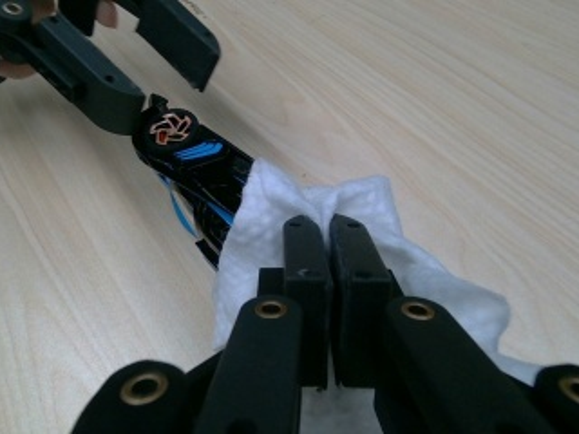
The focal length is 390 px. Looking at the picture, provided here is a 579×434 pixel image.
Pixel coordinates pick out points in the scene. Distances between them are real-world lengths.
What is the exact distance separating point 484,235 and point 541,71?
14.8 cm

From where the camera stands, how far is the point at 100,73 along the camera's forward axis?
5.02 inches

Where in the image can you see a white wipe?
(279, 225)

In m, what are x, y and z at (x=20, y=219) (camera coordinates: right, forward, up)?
(-0.144, 0.207, -0.001)

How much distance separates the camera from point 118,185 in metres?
0.218

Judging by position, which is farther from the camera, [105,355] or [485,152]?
[485,152]

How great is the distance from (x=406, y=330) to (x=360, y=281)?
1.2 centimetres

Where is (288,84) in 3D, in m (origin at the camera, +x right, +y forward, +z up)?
(-0.001, 0.264, 0.090)

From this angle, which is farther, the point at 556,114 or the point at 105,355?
the point at 556,114

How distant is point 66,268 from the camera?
0.625 feet

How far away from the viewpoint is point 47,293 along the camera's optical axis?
0.183 m

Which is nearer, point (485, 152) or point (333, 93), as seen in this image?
point (485, 152)

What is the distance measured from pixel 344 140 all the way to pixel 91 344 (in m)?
0.170

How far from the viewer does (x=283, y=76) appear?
0.269m

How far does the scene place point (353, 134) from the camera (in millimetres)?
237

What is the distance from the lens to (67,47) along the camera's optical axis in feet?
0.416

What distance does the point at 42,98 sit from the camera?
0.261 m

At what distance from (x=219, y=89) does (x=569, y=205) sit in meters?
0.216
